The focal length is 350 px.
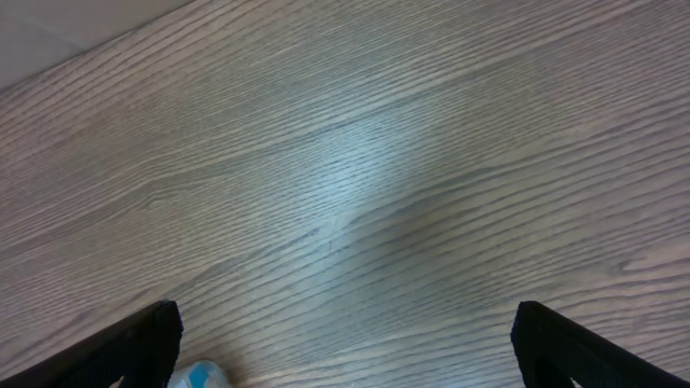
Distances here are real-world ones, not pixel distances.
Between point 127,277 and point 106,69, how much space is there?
218 millimetres

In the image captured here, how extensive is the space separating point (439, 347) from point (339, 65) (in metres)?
0.281

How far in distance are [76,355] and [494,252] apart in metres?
0.316

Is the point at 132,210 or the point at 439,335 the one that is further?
the point at 132,210

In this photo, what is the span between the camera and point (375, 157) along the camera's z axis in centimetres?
32.8

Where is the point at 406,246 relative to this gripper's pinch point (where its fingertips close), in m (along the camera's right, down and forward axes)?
(0.061, 0.015, 0.232)

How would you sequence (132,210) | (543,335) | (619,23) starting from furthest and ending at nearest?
(132,210)
(619,23)
(543,335)

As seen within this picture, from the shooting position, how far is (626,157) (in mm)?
301

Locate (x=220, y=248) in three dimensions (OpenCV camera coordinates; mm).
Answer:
(-122, 56, 350)

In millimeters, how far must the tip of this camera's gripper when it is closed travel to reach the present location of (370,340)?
263

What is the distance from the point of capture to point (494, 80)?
0.312 metres

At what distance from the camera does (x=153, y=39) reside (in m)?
0.353

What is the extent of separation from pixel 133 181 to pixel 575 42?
1.447ft

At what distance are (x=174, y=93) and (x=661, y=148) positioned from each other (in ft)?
1.481

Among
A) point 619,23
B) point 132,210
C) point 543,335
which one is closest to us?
point 543,335

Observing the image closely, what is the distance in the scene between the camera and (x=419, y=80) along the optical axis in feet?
1.052

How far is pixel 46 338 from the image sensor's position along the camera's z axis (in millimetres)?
378

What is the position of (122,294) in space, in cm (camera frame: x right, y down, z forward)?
(-23.1, 10.8, 36.5)

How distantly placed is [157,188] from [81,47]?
0.534 ft

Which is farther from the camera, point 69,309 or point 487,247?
point 69,309

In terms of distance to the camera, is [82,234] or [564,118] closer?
[564,118]

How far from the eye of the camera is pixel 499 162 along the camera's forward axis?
0.314 metres

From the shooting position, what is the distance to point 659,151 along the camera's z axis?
298 millimetres

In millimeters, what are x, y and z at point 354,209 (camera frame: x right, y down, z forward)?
(12, 16, 332)

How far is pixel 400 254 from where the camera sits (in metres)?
0.327

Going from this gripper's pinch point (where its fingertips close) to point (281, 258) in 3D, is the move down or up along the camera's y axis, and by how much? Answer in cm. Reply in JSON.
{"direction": "down", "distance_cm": 2.9}

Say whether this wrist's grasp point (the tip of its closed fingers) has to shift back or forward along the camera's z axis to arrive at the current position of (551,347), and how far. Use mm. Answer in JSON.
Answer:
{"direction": "back", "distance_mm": 17}
